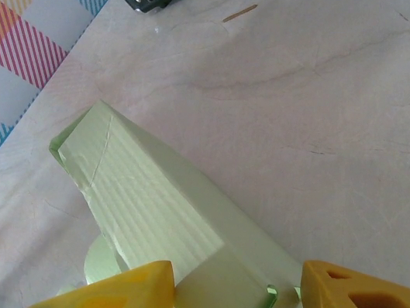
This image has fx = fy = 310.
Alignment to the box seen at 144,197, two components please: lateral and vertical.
left by 37 mm; up by 6 mm

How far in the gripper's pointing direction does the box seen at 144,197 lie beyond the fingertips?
approximately 36 mm

